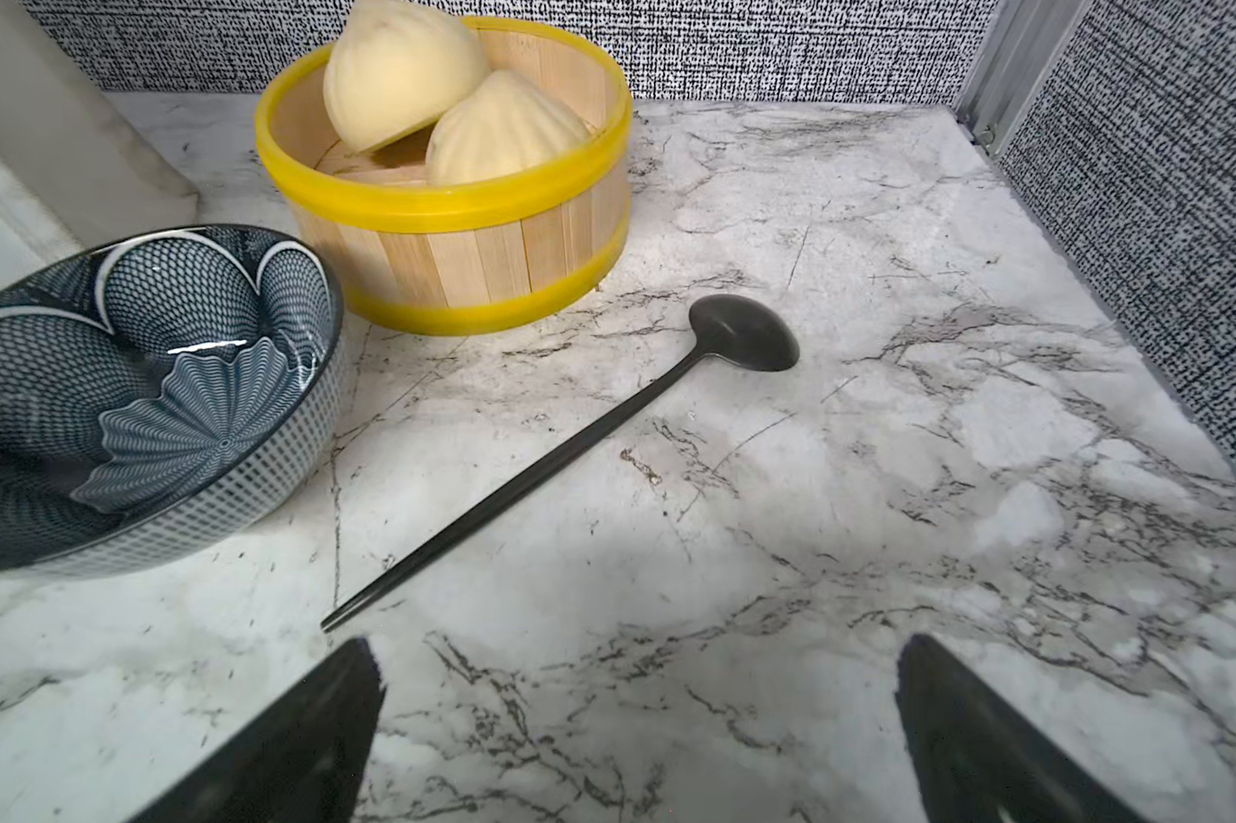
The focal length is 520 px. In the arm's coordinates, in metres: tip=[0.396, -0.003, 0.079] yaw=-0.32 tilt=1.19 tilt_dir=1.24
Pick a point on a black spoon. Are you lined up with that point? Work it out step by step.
Black spoon: at (745, 336)
Spot straight below the gripper: (632, 745)
Gap right in the picture ≈ 0.047 m
Gap up in the picture ≈ 0.136 m
Picture right, in the arm's axes = (cos(yaw), sin(yaw)) = (cos(-0.32), sin(-0.32)) = (0.949, -0.315)
Picture up, in the arm's axes = (-sin(yaw), cos(yaw)) = (0.315, 0.949)
Move = gap right * picture right + gap up * picture up = 0.047 * (0.949, -0.315) + 0.136 * (0.315, 0.949) = (0.087, 0.114) m
Goal = tip + move = (0.396, -0.003) + (0.087, 0.114) = (0.483, 0.111) m
Length of the move = sqrt(0.087^2 + 0.114^2) = 0.143 m
Lined up (within 0.02 m)? 0.143 >= 0.02, so no
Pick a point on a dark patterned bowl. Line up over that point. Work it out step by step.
Dark patterned bowl: at (126, 404)
Spot straight below the gripper: (632, 745)
Gap right in the picture ≈ -0.179 m
Gap up in the picture ≈ 0.088 m
Picture right, in the arm's axes = (cos(yaw), sin(yaw)) = (cos(-0.32), sin(-0.32)) = (0.949, -0.315)
Picture up, in the arm's axes = (-sin(yaw), cos(yaw)) = (0.315, 0.949)
Move = gap right * picture right + gap up * picture up = -0.179 * (0.949, -0.315) + 0.088 * (0.315, 0.949) = (-0.142, 0.140) m
Goal = tip + move = (0.396, -0.003) + (-0.142, 0.140) = (0.254, 0.137) m
Length of the move = sqrt((-0.142)^2 + 0.140^2) = 0.199 m
Lined up before moving (within 0.02 m)? 0.199 >= 0.02, so no
